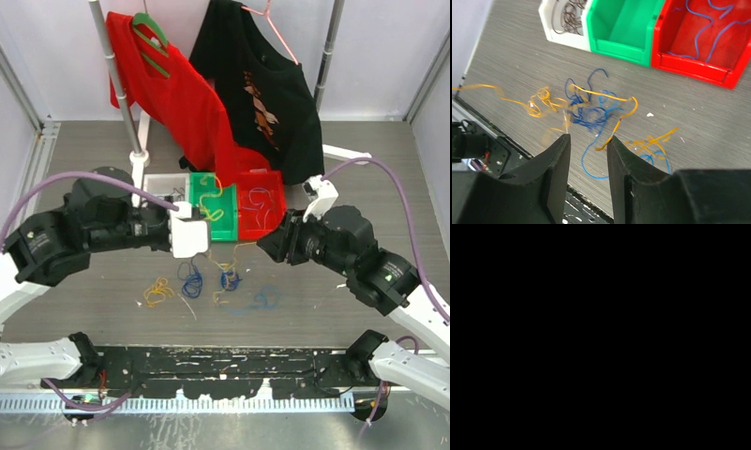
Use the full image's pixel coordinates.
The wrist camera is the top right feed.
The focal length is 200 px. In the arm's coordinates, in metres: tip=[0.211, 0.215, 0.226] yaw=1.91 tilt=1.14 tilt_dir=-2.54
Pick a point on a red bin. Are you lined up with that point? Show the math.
Red bin: pixel (713, 32)
Spot straight below the gripper: (651, 148)
Error right in the image: about 0.108 m
Error up in the image: about 0.173 m
Image right, in the arm's axes = (cos(yaw), sin(yaw)) = (cos(1.91), sin(1.91)) = (-0.333, 0.943)
Image up, in the arm's axes = (-sin(yaw), cos(yaw)) = (-0.943, -0.333)
Move = error right * image right + error up * image up = 0.108 * (-0.333, 0.943) + 0.173 * (-0.943, -0.333) = (-0.199, 0.044) m
New position = tip + move = (0.211, 0.215) + (-0.199, 0.044) = (0.012, 0.259) m
Distance to move = sqrt((-0.199)^2 + 0.044^2) = 0.204 m
Lined up (within 0.02 m)? 0.204 >= 0.02, so no
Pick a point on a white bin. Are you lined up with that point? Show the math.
White bin: pixel (566, 15)
Spot straight below the gripper: (651, 148)
Error right in the image: about -0.158 m
Error up in the image: about 0.285 m
Image right, in the arm's axes = (cos(yaw), sin(yaw)) = (cos(1.91), sin(1.91)) = (-0.333, 0.943)
Image up, in the arm's axes = (-sin(yaw), cos(yaw)) = (-0.943, -0.333)
Move = error right * image right + error up * image up = -0.158 * (-0.333, 0.943) + 0.285 * (-0.943, -0.333) = (-0.216, -0.244) m
New position = tip + move = (0.211, 0.215) + (-0.216, -0.244) = (-0.005, -0.029) m
Distance to move = sqrt((-0.216)^2 + (-0.244)^2) = 0.326 m
Lined up (within 0.02 m)? 0.326 >= 0.02, so no
